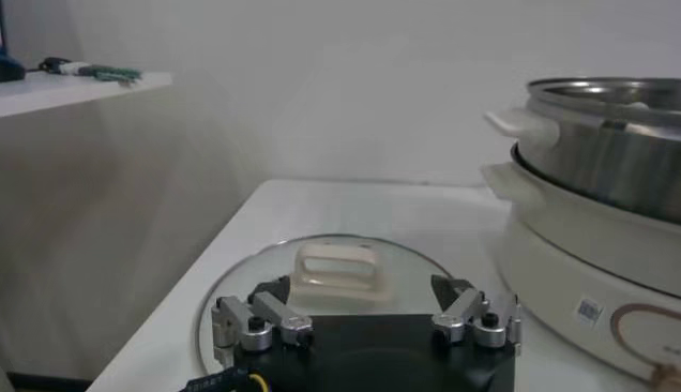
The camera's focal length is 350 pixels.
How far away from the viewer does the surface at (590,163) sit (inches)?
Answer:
That's 10.7 inches.
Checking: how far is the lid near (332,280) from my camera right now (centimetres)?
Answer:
35.9 centimetres, roughly.
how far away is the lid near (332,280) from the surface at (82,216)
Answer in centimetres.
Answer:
Just about 74.8 centimetres.
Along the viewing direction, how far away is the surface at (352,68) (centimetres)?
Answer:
Around 62.6 centimetres.
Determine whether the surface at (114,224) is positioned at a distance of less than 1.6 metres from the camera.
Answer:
yes
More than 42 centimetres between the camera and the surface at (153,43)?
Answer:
yes
